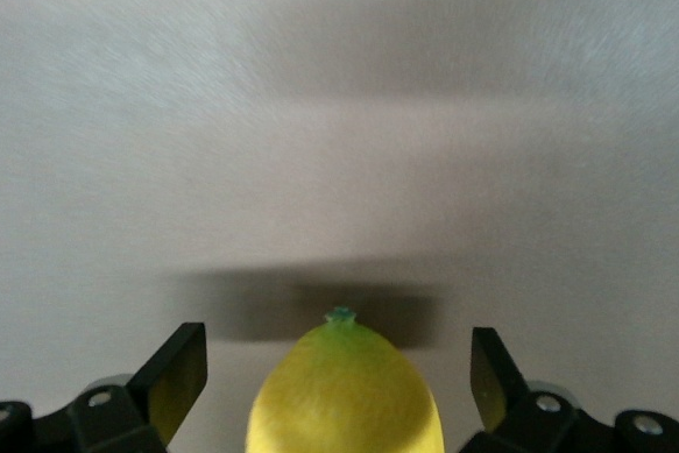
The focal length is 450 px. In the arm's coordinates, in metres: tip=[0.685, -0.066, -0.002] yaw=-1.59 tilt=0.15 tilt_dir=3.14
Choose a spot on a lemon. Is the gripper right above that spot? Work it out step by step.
Lemon: pixel (345, 391)
Going straight down, the gripper lands at: (339, 349)
Offset right in the image ≈ 0.004 m
Offset up in the image ≈ 0.011 m (as if seen from straight overhead; perspective puts the point's pixel below the landing spot)
Image right, in the arm's axes = (cos(yaw), sin(yaw)) = (cos(-1.59), sin(-1.59)) = (-0.019, -1.000)
Image up, in the arm's axes = (-sin(yaw), cos(yaw)) = (1.000, -0.019)
Move = offset right · image right + offset up · image up = 0.004 · (-0.019, -1.000) + 0.011 · (1.000, -0.019) = (0.011, -0.004) m
Target = tip + move = (0.685, -0.066) + (0.011, -0.004) = (0.696, -0.070) m
Distance to move = √(0.011² + (-0.004)²) = 0.012 m
Lined up (within 0.02 m)? 0.012 < 0.02, so yes
